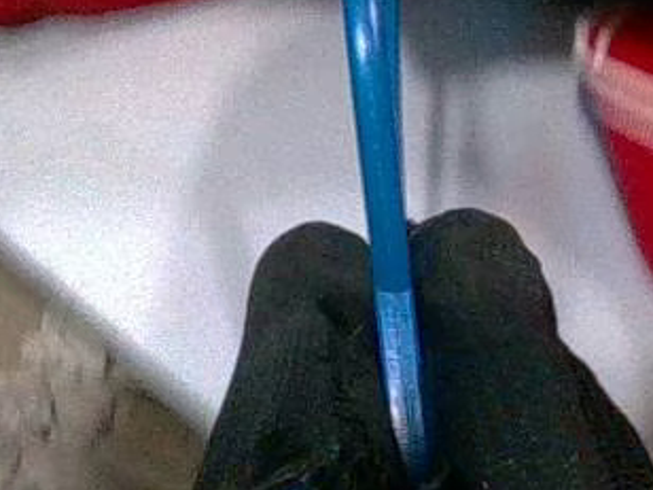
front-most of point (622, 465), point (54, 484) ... Point (622, 465)
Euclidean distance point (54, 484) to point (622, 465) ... 976 mm
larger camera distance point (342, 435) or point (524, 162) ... Point (524, 162)
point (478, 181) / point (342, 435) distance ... 148 mm
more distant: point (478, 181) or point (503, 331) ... Point (478, 181)
